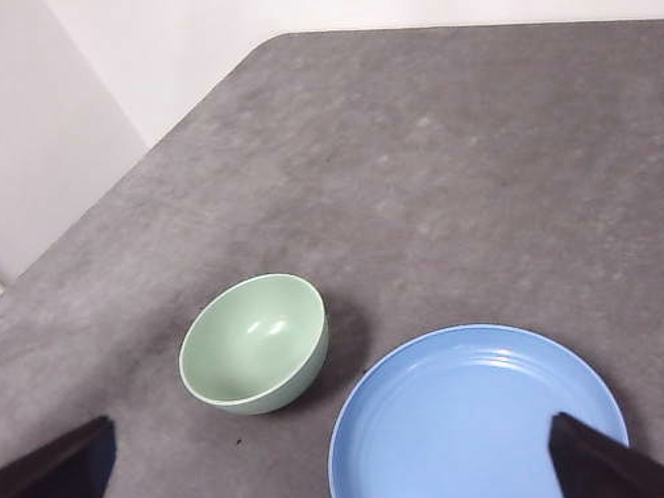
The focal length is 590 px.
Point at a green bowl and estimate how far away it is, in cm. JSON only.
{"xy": [256, 345], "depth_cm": 55.3}
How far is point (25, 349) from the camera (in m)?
0.689
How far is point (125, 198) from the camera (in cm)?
83.7
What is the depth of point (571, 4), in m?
0.712
